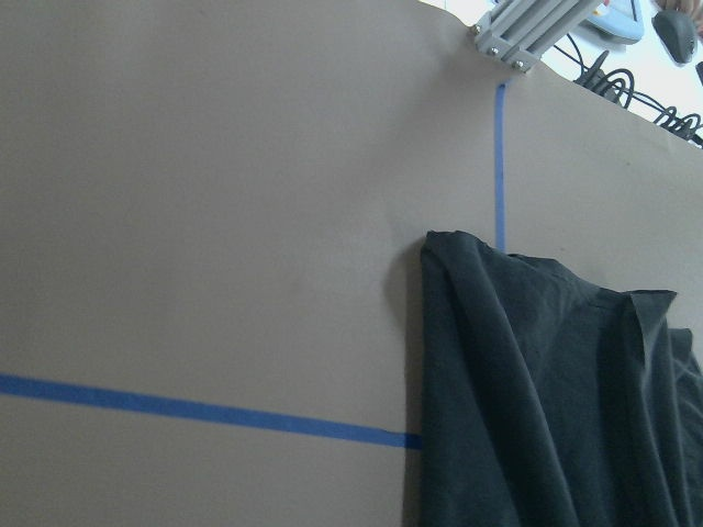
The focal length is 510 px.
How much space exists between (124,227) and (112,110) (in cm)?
8.0

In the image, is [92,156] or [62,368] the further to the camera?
[92,156]

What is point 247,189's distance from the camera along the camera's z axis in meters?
0.346

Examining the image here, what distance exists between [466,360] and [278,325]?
136 mm

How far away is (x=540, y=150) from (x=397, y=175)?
18.0cm

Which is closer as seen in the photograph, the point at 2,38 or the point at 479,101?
the point at 2,38

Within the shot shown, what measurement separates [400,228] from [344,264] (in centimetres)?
6.0

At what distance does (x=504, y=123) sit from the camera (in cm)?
48.9

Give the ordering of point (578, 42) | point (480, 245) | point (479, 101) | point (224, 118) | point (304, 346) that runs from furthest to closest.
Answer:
1. point (578, 42)
2. point (479, 101)
3. point (480, 245)
4. point (224, 118)
5. point (304, 346)

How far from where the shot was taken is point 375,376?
0.343 metres

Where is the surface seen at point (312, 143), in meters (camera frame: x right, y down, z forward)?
(-0.029, -0.092, 0.381)

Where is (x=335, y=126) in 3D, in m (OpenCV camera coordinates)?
(-0.013, -0.108, 0.396)

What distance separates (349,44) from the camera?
0.432m

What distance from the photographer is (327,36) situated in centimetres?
42.3

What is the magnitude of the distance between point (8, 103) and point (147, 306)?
0.144 meters

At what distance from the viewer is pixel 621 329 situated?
45.9cm

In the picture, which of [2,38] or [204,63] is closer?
[2,38]

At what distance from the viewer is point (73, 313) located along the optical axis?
275 millimetres

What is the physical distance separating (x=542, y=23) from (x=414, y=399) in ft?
1.172

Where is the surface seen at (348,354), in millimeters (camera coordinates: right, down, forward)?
(-2, 58, 339)

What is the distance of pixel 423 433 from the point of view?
33.9 centimetres

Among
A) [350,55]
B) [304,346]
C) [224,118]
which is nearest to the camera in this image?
[304,346]

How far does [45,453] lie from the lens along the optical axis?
0.819 ft
